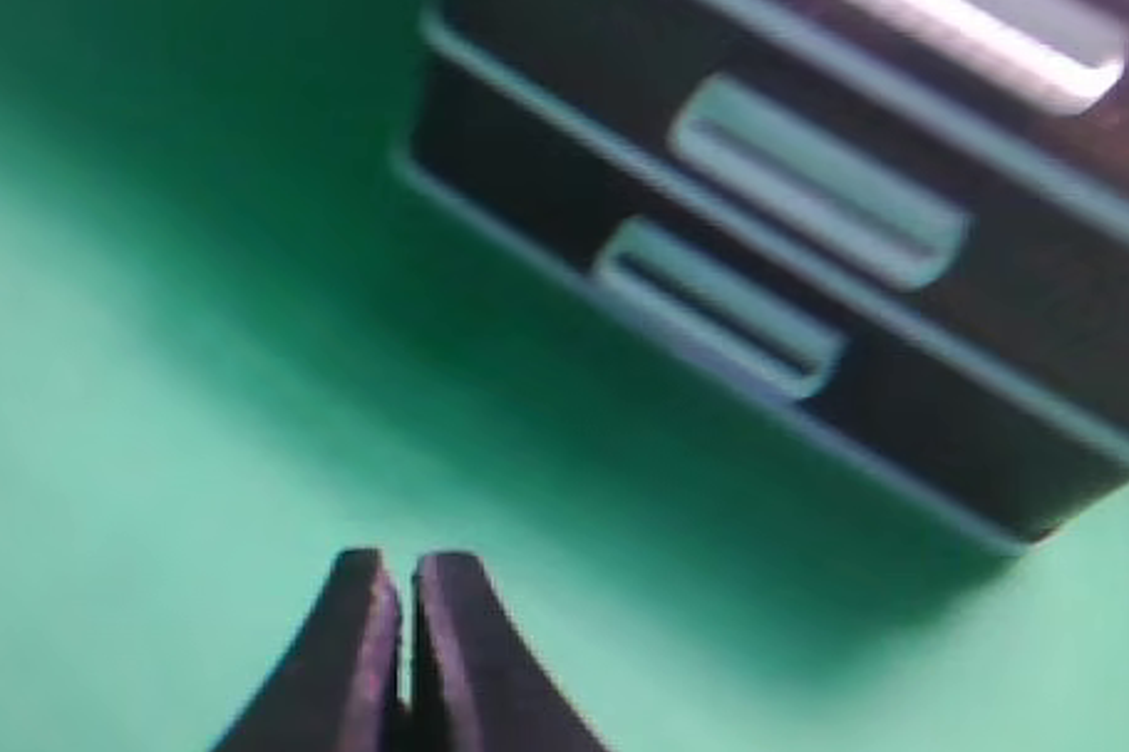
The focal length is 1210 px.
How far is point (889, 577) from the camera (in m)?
0.505
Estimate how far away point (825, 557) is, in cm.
50.6
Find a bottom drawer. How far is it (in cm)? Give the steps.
Position in the image: (919, 418)
Endpoints: (424, 114), (1079, 508)
Size in the image = sqrt((1079 - 424)**2 + (508 - 114)**2) = 764 px
Real size ~ 30.9 cm
Distance from the camera = focal length * real size / size in the image = 1210 * 30.9 / 764 = 48.9 cm
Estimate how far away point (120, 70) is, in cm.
59.8
